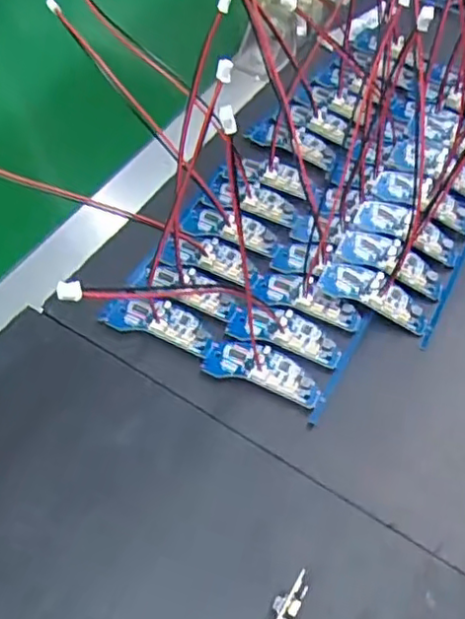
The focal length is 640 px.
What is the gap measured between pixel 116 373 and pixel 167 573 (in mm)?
109

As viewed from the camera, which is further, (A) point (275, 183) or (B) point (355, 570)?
(A) point (275, 183)

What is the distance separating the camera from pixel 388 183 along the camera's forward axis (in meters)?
0.390

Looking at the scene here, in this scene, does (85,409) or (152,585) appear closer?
(152,585)

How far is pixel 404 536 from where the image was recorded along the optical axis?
0.296 metres

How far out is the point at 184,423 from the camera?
13.40 inches

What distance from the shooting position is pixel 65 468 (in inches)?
13.17

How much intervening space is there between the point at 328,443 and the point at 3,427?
0.171 metres

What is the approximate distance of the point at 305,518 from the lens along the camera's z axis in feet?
1.004

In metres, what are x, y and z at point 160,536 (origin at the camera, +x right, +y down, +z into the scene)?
(-0.034, 0.109, 0.313)

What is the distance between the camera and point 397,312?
13.94 inches

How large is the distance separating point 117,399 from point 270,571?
0.393 ft

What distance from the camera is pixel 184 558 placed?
0.305 metres

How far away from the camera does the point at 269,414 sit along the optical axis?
0.335 m

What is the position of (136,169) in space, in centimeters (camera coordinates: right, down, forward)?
(-7.6, -11.2, 51.1)

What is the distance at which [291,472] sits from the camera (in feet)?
1.045

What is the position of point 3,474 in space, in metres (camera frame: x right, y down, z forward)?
(-0.116, 0.084, 0.335)

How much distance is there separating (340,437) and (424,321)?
8.5 cm

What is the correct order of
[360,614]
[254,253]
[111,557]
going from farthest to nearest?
1. [254,253]
2. [111,557]
3. [360,614]

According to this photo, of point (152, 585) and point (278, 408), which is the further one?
point (278, 408)

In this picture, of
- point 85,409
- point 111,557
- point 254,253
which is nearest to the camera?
point 111,557

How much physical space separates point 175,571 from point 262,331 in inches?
5.14
